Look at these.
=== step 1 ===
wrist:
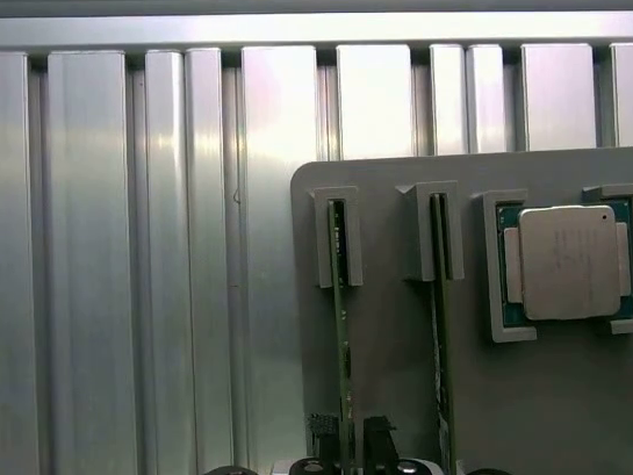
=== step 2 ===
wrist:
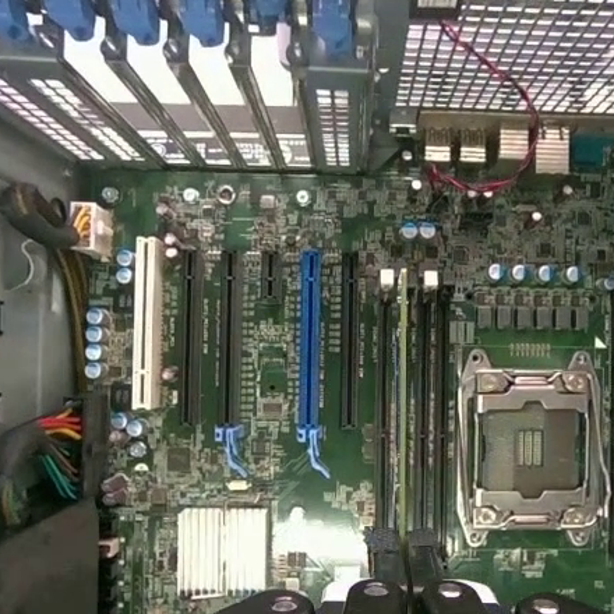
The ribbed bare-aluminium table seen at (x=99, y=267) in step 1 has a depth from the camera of 18.6cm.
